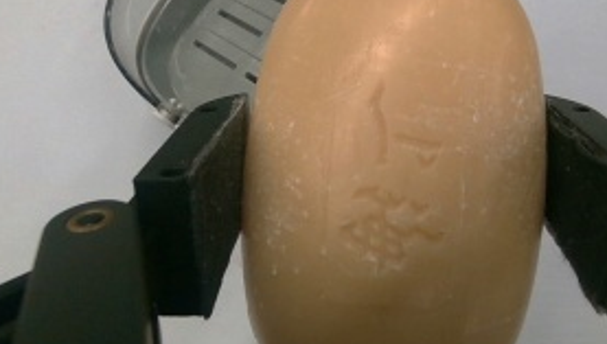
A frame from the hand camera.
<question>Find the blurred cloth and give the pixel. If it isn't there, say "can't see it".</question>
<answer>can't see it</answer>
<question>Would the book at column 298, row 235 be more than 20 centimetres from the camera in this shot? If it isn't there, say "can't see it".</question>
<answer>can't see it</answer>
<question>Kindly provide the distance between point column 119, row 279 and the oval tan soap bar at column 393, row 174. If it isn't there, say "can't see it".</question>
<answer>4 centimetres</answer>
